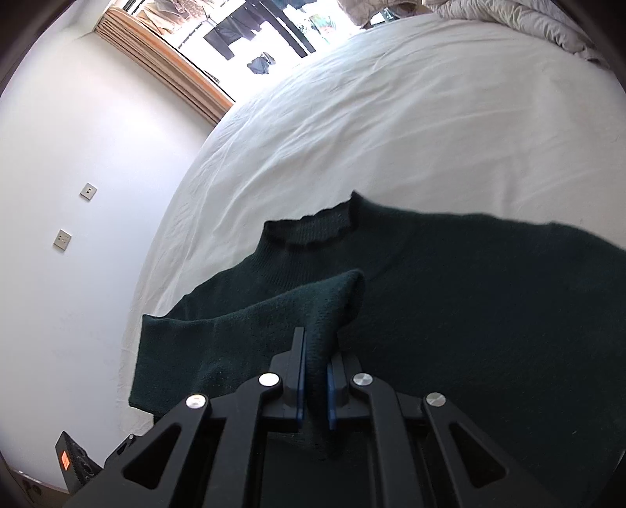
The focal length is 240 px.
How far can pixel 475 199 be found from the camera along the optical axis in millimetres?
157

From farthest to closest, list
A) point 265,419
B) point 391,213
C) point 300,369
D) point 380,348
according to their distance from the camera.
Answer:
1. point 391,213
2. point 380,348
3. point 300,369
4. point 265,419

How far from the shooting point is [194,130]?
1.702m

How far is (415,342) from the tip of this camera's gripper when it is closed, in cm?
6.1

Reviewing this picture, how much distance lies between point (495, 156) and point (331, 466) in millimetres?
289

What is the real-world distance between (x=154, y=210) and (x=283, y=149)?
1361mm

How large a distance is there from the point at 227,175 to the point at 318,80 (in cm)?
38.2

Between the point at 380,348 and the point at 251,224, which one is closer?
the point at 380,348

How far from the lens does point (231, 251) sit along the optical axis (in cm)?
30.7

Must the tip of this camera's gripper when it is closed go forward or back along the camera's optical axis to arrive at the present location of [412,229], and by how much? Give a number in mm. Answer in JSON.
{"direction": "forward", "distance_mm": 37}

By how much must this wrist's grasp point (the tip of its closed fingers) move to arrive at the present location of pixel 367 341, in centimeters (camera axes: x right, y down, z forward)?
(3.4, 0.9, 2.0)

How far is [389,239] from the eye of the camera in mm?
174

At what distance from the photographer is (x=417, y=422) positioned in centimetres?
6.3

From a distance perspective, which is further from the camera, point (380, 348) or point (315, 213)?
point (315, 213)

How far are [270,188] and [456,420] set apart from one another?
1.096ft

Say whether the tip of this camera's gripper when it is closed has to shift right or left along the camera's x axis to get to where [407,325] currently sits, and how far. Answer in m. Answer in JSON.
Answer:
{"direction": "right", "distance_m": 0.057}

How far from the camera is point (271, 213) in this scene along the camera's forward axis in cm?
29.4

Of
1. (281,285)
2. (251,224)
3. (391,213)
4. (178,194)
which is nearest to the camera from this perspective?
(391,213)

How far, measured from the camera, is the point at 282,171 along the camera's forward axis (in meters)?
0.330

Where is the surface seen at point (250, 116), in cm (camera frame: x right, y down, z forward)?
(-20.7, -50.9, 65.2)

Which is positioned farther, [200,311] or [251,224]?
[251,224]

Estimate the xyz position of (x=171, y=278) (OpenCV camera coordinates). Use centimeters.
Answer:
(-25.8, 1.4, 38.4)

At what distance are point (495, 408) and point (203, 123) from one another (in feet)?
8.387

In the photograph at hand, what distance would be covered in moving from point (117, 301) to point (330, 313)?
1354 mm

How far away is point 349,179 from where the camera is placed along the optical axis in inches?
9.60

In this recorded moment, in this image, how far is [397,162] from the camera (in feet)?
0.713

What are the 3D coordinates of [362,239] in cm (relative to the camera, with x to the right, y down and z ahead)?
(3.9, -2.5, 18.9)
